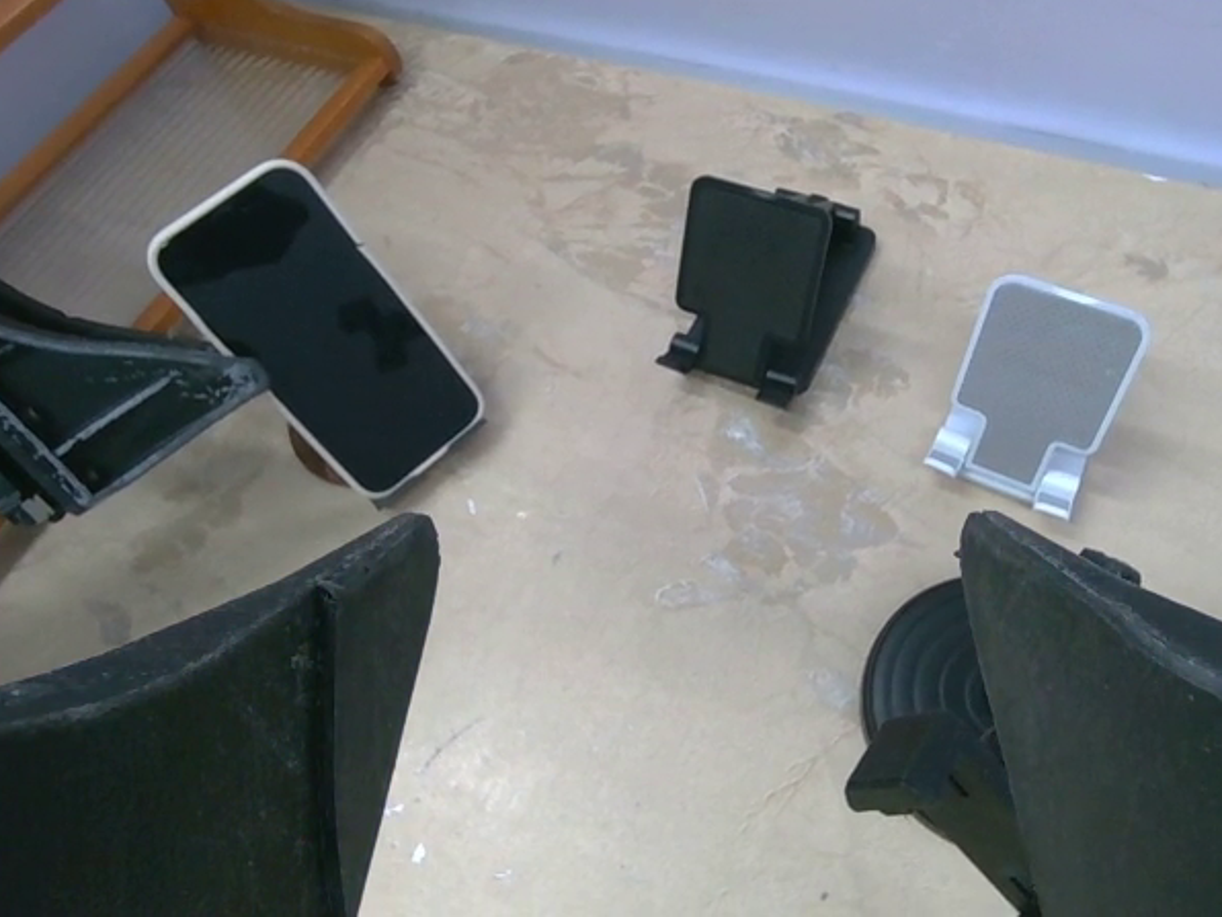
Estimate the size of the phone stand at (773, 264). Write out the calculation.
Actual span ≈ 9.8 cm
Opposite edges: (750, 386), (787, 191)
Span in pixels = √((787 − 750)² + (386 − 191)²) = 198 px
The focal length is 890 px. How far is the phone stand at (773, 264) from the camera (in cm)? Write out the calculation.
Distance = focal length × actual span / span in pixels = 890 × 9.8 / 198 = 44.1 cm
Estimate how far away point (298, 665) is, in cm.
9.9
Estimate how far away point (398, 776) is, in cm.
37.8
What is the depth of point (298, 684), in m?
0.099
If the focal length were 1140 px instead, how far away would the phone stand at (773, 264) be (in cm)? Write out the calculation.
Distance = focal length × actual span / span in pixels = 1140 × 9.8 / 198 = 56.4 cm
